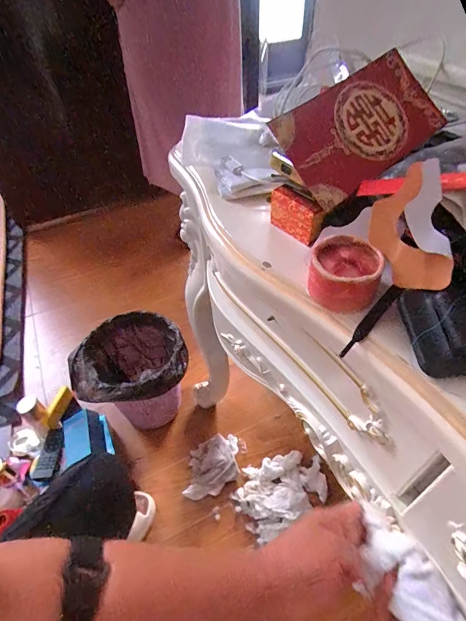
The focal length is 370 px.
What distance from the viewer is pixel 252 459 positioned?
0.98 m

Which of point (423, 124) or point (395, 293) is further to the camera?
point (423, 124)

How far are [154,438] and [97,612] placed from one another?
80.6 cm

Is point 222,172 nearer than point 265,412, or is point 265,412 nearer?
point 222,172

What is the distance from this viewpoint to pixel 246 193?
0.41 metres

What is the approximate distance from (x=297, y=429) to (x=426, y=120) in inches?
31.99

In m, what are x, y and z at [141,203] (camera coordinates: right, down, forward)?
(-0.358, -0.419, 1.437)

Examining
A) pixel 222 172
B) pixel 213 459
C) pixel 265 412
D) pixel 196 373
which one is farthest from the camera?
pixel 196 373

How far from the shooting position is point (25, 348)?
1297mm

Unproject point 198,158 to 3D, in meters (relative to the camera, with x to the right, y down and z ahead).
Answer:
(-0.040, -0.180, 0.432)

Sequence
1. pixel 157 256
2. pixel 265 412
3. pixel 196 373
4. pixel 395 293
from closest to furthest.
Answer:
pixel 395 293, pixel 265 412, pixel 196 373, pixel 157 256

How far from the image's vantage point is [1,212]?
1817 millimetres

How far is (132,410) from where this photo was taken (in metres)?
0.93

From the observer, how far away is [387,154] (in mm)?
339

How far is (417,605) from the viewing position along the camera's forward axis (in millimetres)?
294

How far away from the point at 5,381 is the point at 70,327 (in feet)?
0.93

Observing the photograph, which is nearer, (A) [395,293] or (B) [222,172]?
(A) [395,293]

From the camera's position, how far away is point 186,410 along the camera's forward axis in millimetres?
1039

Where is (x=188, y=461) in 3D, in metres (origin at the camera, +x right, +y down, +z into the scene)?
(-0.116, 0.393, 0.951)

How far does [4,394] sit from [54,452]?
0.36 meters

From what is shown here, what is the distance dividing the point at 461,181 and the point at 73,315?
1.40 metres

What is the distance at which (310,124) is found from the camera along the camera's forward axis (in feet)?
1.03

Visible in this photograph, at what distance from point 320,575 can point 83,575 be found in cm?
16.8
